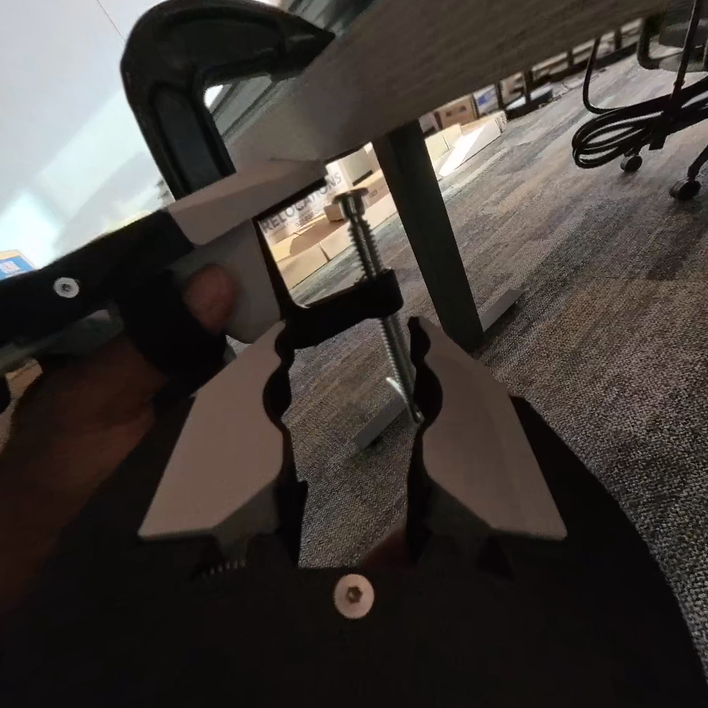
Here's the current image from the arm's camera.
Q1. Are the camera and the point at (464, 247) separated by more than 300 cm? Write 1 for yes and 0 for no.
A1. 0

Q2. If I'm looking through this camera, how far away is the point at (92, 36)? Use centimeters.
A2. 254.2 cm

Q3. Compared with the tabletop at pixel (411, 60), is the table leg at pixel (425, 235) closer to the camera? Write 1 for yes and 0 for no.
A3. 0

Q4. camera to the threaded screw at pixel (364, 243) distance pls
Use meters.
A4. 0.171 m

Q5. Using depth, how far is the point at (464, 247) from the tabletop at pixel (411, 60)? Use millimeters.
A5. 1634 mm

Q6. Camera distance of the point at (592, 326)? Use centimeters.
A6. 90.7 cm

